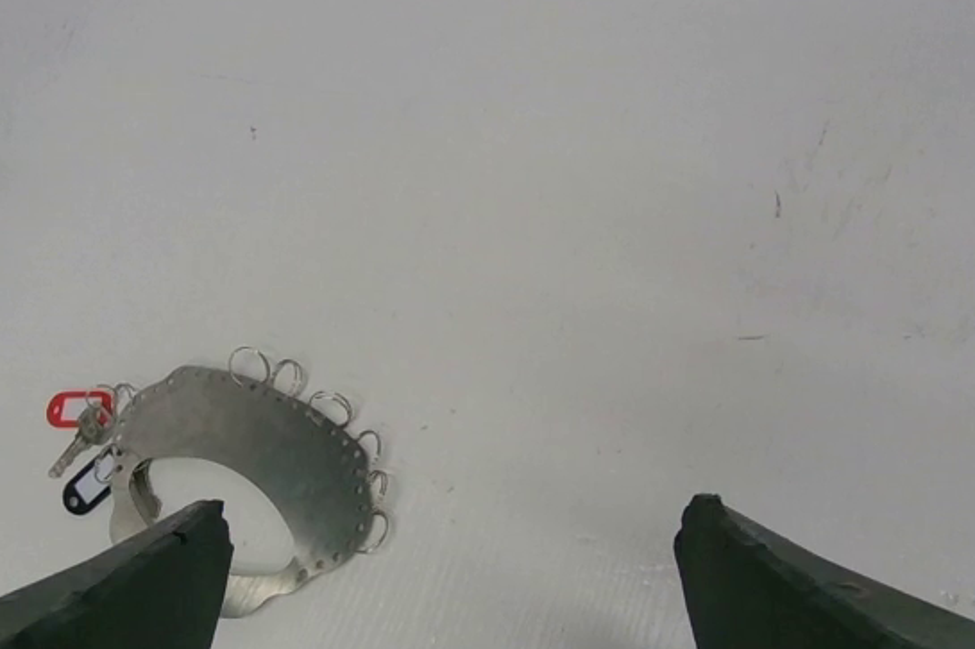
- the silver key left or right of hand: Left
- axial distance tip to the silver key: 213 mm
